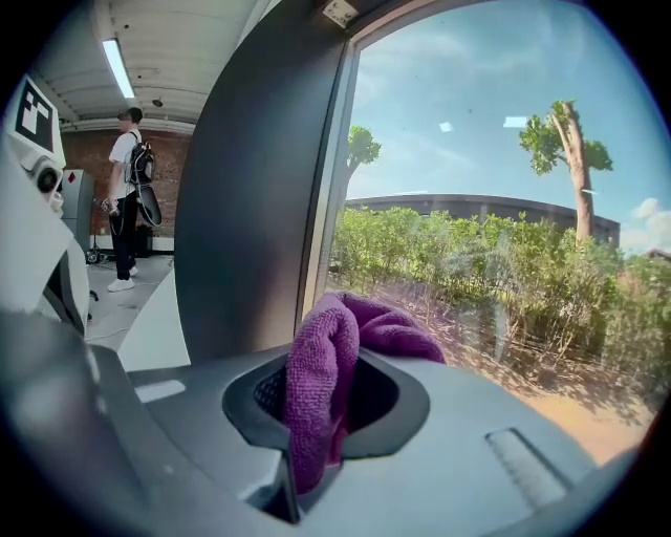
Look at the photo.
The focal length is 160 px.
- Could you estimate how far the point at (343, 356) is from the camera in centimeters?
- 7.1 cm
- Where along the depth axis is the point at (315, 351), counting from the camera in centimeters?
- 6.6 cm
- Where along the depth axis is the point at (343, 379), counting from the camera in centimeters?
- 6.8 cm
- i need the depth for the point at (324, 352)
Give it in centimeters.
- 6.7 cm
